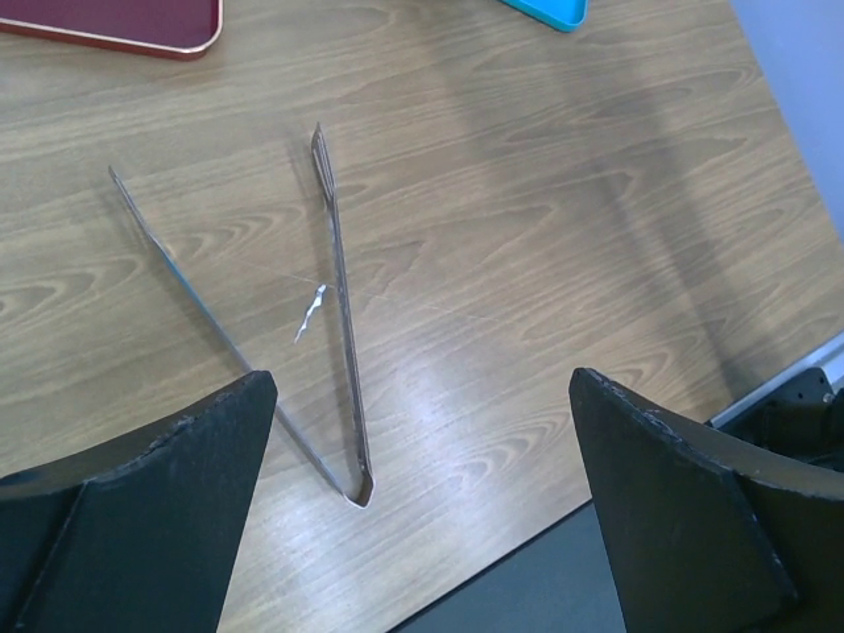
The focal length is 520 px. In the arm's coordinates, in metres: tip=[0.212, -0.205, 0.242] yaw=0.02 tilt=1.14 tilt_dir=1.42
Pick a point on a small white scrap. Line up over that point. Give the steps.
Small white scrap: pixel (321, 290)
Going straight down, the gripper lands at: (310, 410)
Gap right in the picture: about 0.004 m
Gap up in the picture: about 0.088 m
Picture right, in the arm's axes = (cos(yaw), sin(yaw)) = (cos(0.02), sin(0.02)) = (1.000, 0.020)
Picture up, in the arm's axes = (-sin(yaw), cos(yaw)) = (-0.020, 1.000)
Move = gap right * picture right + gap up * picture up = 0.004 * (1.000, 0.020) + 0.088 * (-0.020, 1.000) = (0.002, 0.088) m
New position = tip + move = (0.212, -0.205) + (0.002, 0.088) = (0.214, -0.117) m
Distance to move = sqrt(0.002^2 + 0.088^2) = 0.088 m
Lined up to begin with (within 0.02 m)? 0.088 >= 0.02, so no
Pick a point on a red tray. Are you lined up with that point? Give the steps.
Red tray: pixel (177, 29)
Going straight down, the gripper lands at: (310, 410)
Gap right in the picture: about -0.112 m
Gap up in the picture: about 0.276 m
Picture right, in the arm's axes = (cos(yaw), sin(yaw)) = (cos(0.02), sin(0.02)) = (1.000, 0.020)
Picture up, in the arm's axes = (-sin(yaw), cos(yaw)) = (-0.020, 1.000)
Move = gap right * picture right + gap up * picture up = -0.112 * (1.000, 0.020) + 0.276 * (-0.020, 1.000) = (-0.118, 0.274) m
New position = tip + move = (0.212, -0.205) + (-0.118, 0.274) = (0.094, 0.069) m
Distance to move = sqrt((-0.118)^2 + 0.274^2) = 0.298 m
Lined up (within 0.02 m)? 0.298 >= 0.02, so no
